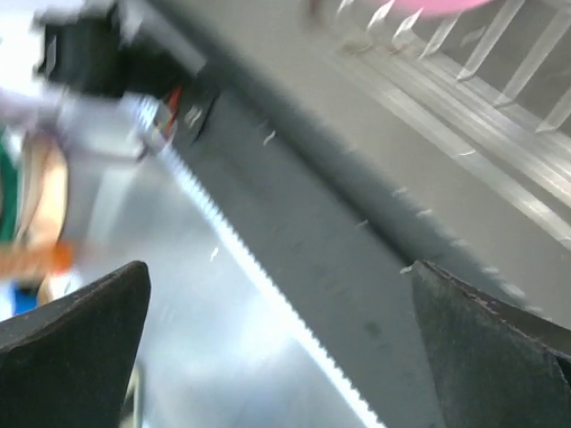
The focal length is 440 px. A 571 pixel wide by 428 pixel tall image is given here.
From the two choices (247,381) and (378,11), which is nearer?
(378,11)

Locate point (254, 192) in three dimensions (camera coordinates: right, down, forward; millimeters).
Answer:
(-31, -22, 447)

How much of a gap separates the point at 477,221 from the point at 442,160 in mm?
50

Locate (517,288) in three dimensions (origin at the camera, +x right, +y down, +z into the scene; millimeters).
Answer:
(150, 48, 281)

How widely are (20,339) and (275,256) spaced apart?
35.0 cm

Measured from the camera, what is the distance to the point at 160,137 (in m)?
0.572

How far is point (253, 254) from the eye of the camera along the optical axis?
0.452 meters

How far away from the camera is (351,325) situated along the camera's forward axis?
1.215ft

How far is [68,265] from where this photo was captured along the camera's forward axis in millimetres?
816

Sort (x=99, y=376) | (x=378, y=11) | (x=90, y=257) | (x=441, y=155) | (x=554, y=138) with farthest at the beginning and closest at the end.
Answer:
(x=90, y=257) > (x=378, y=11) > (x=441, y=155) > (x=554, y=138) > (x=99, y=376)

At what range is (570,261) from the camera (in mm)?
258

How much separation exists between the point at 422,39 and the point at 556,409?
296mm

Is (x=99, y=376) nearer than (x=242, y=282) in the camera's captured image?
Yes

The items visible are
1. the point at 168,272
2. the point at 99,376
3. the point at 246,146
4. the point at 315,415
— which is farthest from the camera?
the point at 168,272

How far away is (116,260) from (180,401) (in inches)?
9.45

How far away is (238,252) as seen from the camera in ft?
1.540

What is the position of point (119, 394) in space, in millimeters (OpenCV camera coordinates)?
(-46, 51, 123)

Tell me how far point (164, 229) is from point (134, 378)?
0.246 meters

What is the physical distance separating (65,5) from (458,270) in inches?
28.79

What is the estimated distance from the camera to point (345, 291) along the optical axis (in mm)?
373

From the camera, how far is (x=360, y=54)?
35.3 centimetres

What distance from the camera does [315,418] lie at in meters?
0.407

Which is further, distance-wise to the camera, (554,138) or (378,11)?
(378,11)
